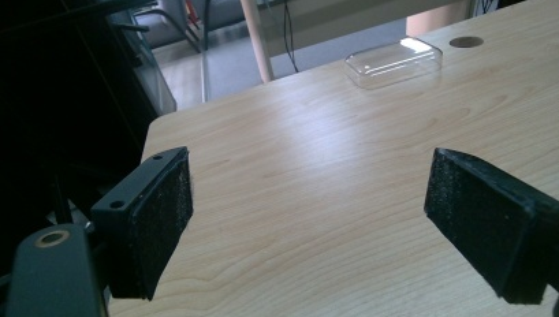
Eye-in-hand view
From the look of it, the glossy lid located at (394, 60) is 445 millimetres from the camera.
Comparing point (198, 185) and point (223, 247), the smaller distance from the camera belongs to point (223, 247).
Seen from the camera, point (362, 62) lies at a depth of 470 millimetres.
Seen from the camera, point (170, 73) lies at a depth of 2488 millimetres.
